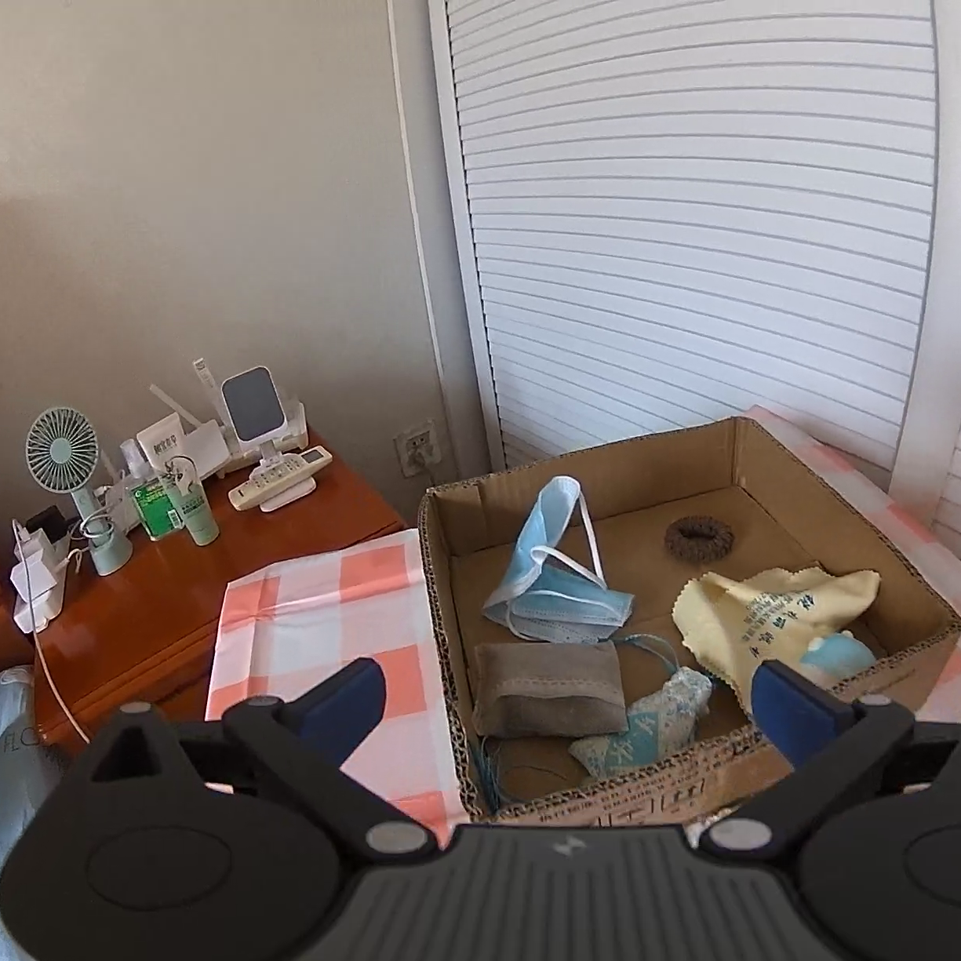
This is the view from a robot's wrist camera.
Coming at the brown scrunchie from the same side as the blue face mask: is that the left or right in the camera image?
Left.
To move the brown scrunchie off the picture by the shortest route, should it be slid left or right?
Right.
